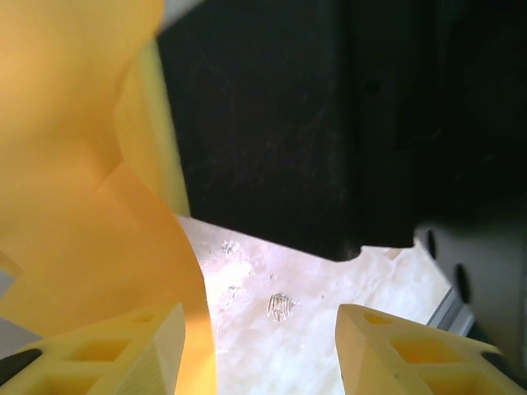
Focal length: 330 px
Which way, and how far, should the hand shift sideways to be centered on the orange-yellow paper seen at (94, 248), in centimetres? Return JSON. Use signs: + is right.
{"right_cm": -6.0}
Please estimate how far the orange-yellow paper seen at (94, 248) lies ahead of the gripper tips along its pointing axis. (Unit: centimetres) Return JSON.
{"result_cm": 2.7}
